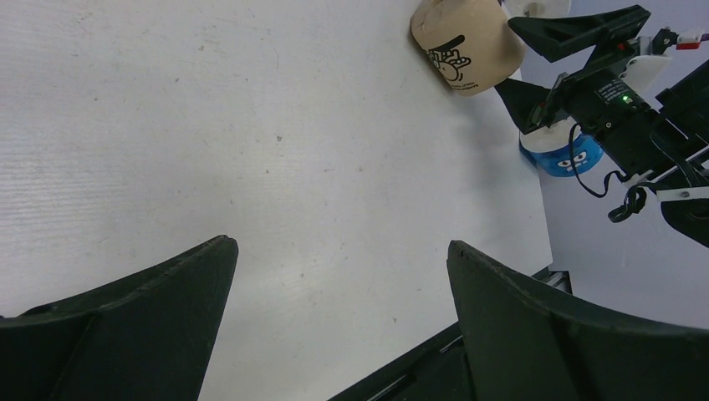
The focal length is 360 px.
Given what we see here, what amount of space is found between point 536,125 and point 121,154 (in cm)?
43.6

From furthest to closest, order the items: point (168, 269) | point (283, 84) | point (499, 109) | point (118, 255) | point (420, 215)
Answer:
point (499, 109) → point (420, 215) → point (283, 84) → point (118, 255) → point (168, 269)

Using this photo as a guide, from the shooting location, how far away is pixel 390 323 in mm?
359

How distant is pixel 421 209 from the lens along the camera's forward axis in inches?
16.52

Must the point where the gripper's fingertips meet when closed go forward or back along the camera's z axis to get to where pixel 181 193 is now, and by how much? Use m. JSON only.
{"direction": "forward", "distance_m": 0.091}

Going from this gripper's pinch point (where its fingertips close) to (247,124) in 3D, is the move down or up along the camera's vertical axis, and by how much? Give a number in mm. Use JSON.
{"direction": "up", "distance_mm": 79}

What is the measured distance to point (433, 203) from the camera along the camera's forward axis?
437 millimetres

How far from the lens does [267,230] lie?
28.0 centimetres

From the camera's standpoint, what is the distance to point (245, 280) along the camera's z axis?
263 mm

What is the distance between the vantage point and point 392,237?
14.93 inches

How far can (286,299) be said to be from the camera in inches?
11.17

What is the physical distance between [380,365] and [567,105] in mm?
344

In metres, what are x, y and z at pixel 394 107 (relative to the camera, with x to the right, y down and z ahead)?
(0.047, -0.111, 0.409)

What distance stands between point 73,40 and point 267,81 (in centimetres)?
13.0

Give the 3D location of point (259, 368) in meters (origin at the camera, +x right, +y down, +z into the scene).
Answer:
(-0.067, 0.118, 0.261)

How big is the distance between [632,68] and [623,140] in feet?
0.31

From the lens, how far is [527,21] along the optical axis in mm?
389

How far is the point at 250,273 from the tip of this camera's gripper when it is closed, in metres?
0.14

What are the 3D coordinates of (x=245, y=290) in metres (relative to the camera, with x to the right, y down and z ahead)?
(-0.078, 0.062, 0.262)

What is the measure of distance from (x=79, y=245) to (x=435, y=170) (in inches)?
14.30

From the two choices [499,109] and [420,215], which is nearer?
[420,215]

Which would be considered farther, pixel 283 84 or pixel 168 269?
pixel 283 84

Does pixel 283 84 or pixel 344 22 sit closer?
pixel 283 84

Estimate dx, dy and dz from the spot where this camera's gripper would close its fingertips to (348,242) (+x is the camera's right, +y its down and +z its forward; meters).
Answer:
(0.001, 0.018, 0.186)

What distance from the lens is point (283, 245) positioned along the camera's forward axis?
0.29 m

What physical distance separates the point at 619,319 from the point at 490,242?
1.569 ft

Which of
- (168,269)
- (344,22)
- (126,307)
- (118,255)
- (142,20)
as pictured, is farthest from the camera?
(344,22)
